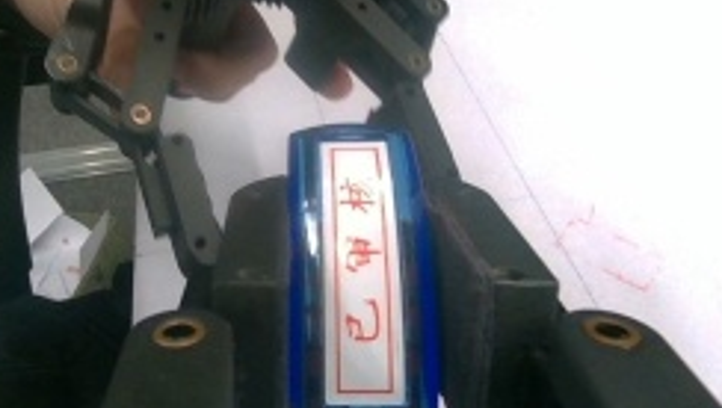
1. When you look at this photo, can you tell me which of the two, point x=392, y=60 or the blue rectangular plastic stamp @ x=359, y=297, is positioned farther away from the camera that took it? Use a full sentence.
Seen from the camera, of point x=392, y=60 and the blue rectangular plastic stamp @ x=359, y=297 the further one is point x=392, y=60.
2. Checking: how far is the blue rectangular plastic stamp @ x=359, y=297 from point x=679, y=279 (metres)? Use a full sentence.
The actual distance between the blue rectangular plastic stamp @ x=359, y=297 and point x=679, y=279 is close to 0.255 m.
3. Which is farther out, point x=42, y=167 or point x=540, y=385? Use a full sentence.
Of point x=42, y=167 and point x=540, y=385, the more distant from the viewpoint is point x=42, y=167.
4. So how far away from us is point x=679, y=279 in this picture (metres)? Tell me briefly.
The camera sees point x=679, y=279 at a depth of 0.298 m.
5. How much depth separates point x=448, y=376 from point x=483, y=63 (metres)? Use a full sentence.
The additional distance from the camera to point x=483, y=63, beyond point x=448, y=376, is 0.325 m.
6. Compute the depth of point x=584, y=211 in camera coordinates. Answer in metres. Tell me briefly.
The distance between the lens and point x=584, y=211 is 0.326 m.
